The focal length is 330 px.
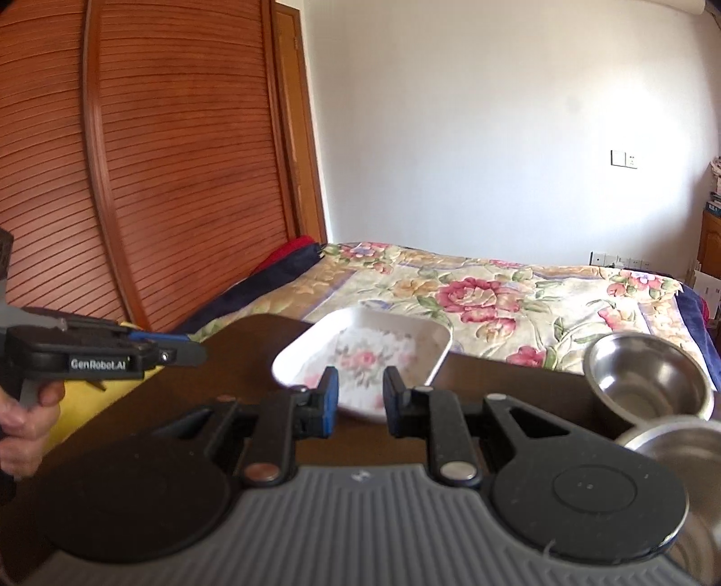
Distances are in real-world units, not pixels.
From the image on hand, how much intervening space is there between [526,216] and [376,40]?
52.88 inches

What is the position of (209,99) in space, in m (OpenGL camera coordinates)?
(-0.461, 0.593, -0.781)

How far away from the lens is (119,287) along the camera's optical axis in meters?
0.656

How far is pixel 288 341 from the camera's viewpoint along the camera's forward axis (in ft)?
1.193

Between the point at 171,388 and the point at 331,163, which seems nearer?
the point at 171,388

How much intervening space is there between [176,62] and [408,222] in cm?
154.8

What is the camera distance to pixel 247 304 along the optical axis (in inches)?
33.58

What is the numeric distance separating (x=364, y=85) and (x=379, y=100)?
0.466 feet

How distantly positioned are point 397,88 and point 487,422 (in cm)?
197.6

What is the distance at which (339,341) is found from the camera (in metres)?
0.338

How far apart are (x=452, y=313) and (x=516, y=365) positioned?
1.987ft

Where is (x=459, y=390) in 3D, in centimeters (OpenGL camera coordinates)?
(7.9, -7.6, -26.3)

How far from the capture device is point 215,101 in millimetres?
800

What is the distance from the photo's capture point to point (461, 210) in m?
1.774

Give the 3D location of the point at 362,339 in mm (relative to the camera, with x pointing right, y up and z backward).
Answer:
(-2, -41, -338)

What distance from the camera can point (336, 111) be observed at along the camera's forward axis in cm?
183.6

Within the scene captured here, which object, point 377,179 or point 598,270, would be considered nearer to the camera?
point 598,270

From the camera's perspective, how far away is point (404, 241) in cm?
202.3

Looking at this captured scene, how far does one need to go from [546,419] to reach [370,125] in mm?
2023

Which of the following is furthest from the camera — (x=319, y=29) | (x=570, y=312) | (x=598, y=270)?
(x=319, y=29)

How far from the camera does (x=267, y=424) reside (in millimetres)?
74

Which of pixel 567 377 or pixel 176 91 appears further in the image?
pixel 176 91

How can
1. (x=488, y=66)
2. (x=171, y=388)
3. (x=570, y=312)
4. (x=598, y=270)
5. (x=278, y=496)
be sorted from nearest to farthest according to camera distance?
(x=278, y=496)
(x=171, y=388)
(x=570, y=312)
(x=598, y=270)
(x=488, y=66)
